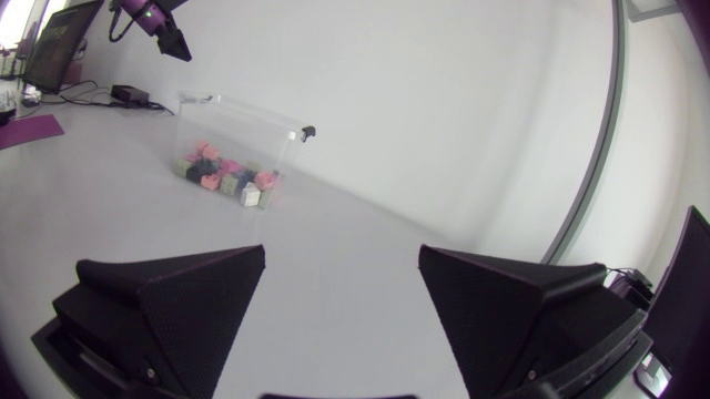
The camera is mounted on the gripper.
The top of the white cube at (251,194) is 4.5 cm above the table.
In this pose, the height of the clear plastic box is 17.9 cm.
